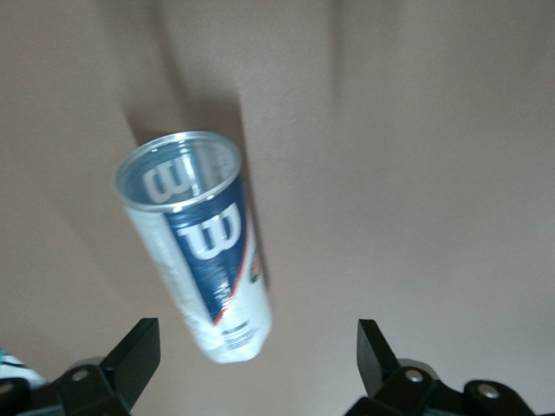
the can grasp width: 6.8 centimeters
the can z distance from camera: 24.4 centimeters
